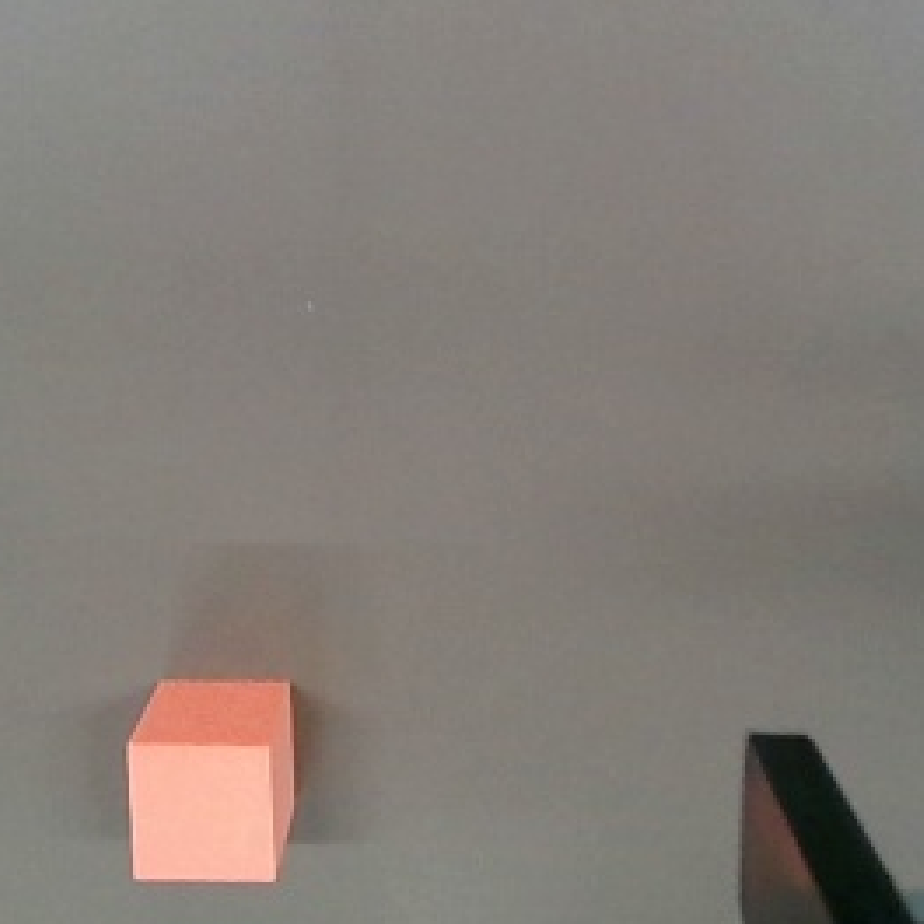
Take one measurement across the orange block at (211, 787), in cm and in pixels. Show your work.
Physical size ≈ 8.3 cm
Opposite edges: (211, 680), (211, 883)
Apparent size = 883 − 680 = 203 px
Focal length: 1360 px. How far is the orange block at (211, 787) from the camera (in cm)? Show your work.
Depth = focal length × physical size / apparent size = 1360 × 8.3 / 203 = 55.6 cm
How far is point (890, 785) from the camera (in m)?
0.615
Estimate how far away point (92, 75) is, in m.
0.566
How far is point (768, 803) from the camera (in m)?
0.135
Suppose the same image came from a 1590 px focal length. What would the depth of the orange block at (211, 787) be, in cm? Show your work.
Depth = focal length × physical size / apparent size = 1590 × 8.3 / 203 = 65.0 cm
